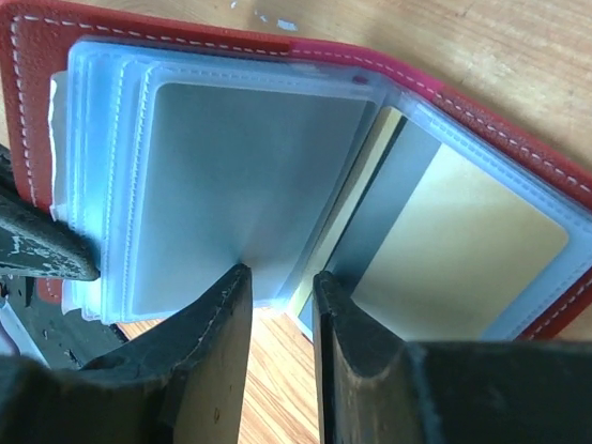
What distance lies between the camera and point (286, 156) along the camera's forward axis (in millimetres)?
128

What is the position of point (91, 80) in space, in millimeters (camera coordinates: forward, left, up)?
(96, 43, 30)

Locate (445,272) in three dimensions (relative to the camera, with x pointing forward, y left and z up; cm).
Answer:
(12.8, -4.2, -1.4)

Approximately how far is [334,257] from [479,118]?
0.064 meters

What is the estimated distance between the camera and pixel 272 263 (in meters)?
0.156

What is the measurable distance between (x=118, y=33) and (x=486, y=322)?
115 millimetres

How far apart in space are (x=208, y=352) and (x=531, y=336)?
3.35 inches

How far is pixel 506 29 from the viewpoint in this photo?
108 mm

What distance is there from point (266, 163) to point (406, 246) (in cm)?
4.7

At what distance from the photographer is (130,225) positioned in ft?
0.401

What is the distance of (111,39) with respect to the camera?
3.74 inches

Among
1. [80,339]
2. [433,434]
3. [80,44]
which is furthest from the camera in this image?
[80,339]

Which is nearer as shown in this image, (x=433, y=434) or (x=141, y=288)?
(x=433, y=434)

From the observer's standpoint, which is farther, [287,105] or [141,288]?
[141,288]

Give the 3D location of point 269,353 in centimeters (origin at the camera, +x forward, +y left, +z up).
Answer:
(19.8, 1.1, -5.7)

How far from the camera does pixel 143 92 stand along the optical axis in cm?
10.0

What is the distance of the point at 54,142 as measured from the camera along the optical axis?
0.104 meters

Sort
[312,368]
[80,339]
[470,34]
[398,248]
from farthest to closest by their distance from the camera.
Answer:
[80,339] → [312,368] → [398,248] → [470,34]

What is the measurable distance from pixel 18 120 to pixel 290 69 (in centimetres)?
6.3

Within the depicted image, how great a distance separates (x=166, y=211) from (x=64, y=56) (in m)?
0.045

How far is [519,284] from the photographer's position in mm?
116

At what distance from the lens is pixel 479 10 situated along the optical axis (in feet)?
0.365

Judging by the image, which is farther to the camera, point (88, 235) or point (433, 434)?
point (88, 235)
